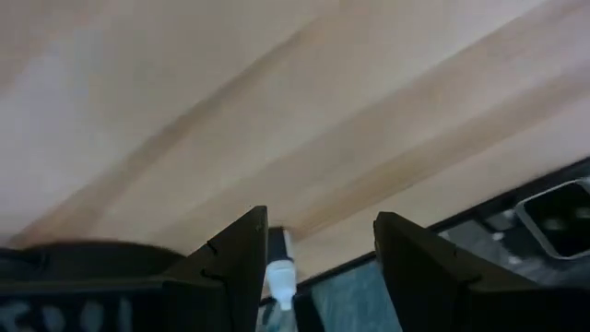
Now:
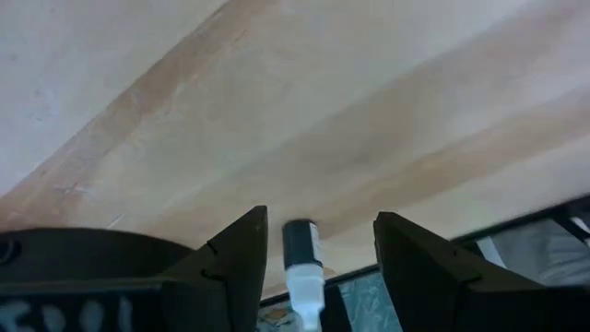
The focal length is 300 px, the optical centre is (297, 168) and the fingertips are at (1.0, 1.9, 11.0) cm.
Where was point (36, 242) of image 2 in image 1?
[62, 253]
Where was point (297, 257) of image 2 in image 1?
[274, 255]
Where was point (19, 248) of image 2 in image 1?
[48, 259]
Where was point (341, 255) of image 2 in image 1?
[311, 258]
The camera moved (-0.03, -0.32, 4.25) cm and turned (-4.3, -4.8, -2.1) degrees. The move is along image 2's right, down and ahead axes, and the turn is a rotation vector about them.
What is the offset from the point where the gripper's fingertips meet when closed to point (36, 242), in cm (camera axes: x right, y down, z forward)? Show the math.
In image 1: (62, 253)
Lens distortion: small
With the camera's turn undone = (62, 253) rotated by (4.3, 4.8, 2.1) degrees = (101, 217)
Parallax in x = 101 - 36 = 65 px
Pixels from centre = 101 - 297 = -196 px
Depth = (focal length * move right - pixels from centre * move ahead) / parallax = (300 * (-0.03) - (-196) * 4.25) / 65 = (-9 - (-833)) / 65 = 824 / 65 = 12.7 cm
Right of the camera: about -11.2 cm
Down from the camera: about 3.1 cm
From the fingertips = (right, down, depth) - fingertips = (-11.2, 3.1, 12.7) - (1.0, 1.9, 11.0) = (-12.2, 1.2, 1.7) cm
Is that point where the fingertips would close? no
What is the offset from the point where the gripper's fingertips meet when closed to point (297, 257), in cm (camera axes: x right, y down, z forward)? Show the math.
In image 1: (274, 255)
Lens distortion: small
With the camera's turn undone = (274, 255) rotated by (4.3, 4.8, 2.1) degrees = (297, 230)
Parallax in y = 230 - 257 = -27 px
Pixels from centre = 230 - 168 = 62 px
Depth = (focal length * move down - pixels from centre * move ahead) / parallax = (300 * (-0.32) - 62 * 4.25) / (-27) = (-96 - 263.5) / (-27) = -359.5 / (-27) = 13.3 cm
Right of the camera = (x - centre x) * depth / focal length = (297 - 297) * 13.3 / 300 = 0.0 cm
Down from the camera = (y - centre y) * depth / focal length = (257 - 168) * 13.3 / 300 = 3.9 cm
From the fingertips = (right, down, depth) - fingertips = (0.0, 3.9, 13.3) - (1.0, 1.9, 11.0) = (-1.0, 2.0, 2.3) cm
Is that point where the fingertips would close? no
